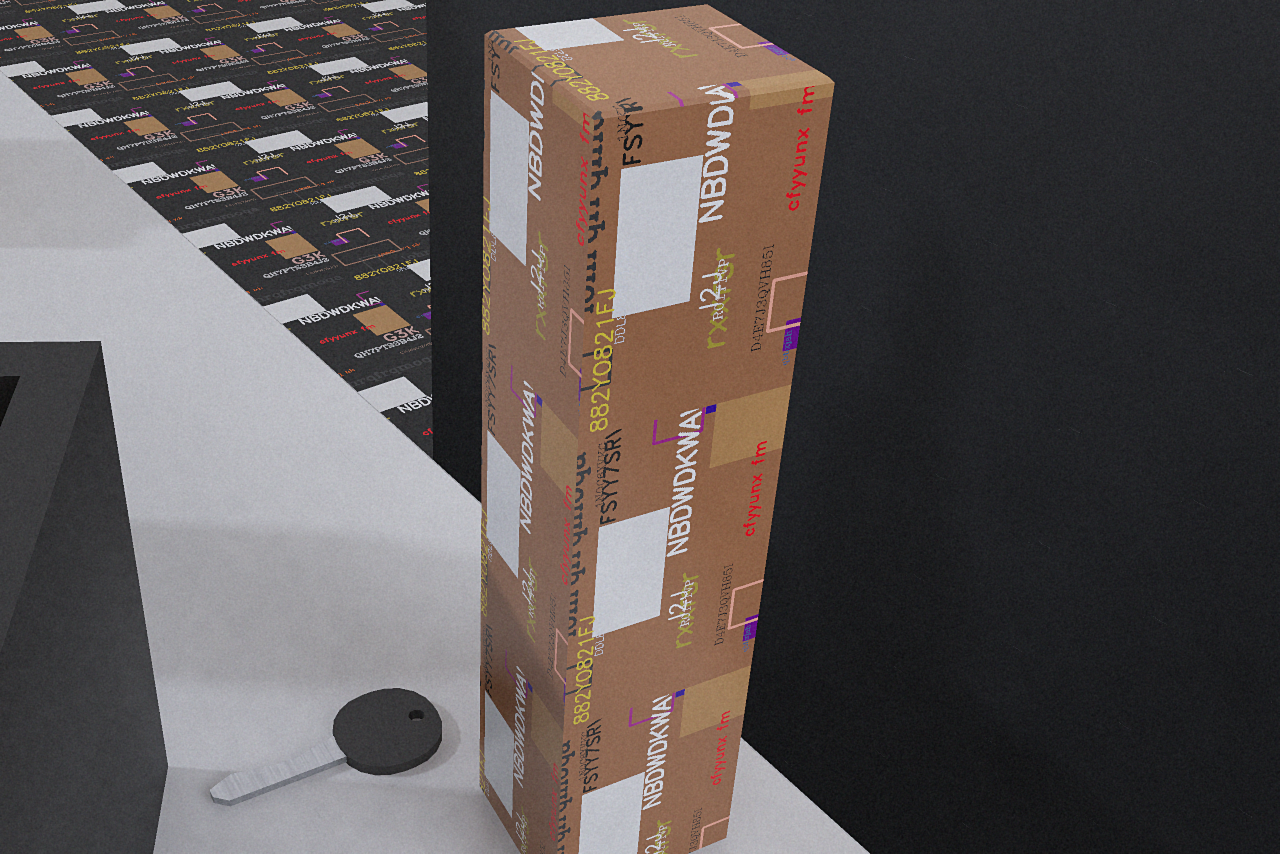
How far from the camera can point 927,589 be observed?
0.78 metres

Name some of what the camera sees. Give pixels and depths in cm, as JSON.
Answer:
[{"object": "box", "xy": [633, 411], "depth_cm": 26.7}]

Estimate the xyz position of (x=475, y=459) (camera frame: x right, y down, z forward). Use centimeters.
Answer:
(-12.5, 2.5, 113.4)

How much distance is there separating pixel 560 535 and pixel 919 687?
0.56m

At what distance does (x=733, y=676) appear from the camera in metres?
0.32

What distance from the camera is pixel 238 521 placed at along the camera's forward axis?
1.454 ft

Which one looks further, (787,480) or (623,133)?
(787,480)

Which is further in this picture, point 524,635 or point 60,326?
point 60,326

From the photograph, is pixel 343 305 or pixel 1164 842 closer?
pixel 1164 842

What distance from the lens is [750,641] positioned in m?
0.32

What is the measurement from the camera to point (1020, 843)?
0.78 meters

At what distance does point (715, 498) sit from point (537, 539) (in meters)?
0.04

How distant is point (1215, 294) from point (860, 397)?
217 mm

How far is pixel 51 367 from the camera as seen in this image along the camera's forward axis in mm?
287

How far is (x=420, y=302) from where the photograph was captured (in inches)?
72.18

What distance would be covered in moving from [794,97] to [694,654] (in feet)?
0.40

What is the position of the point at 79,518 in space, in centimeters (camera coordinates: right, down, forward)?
(-10.3, 1.7, 27.5)

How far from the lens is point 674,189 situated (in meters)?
0.24
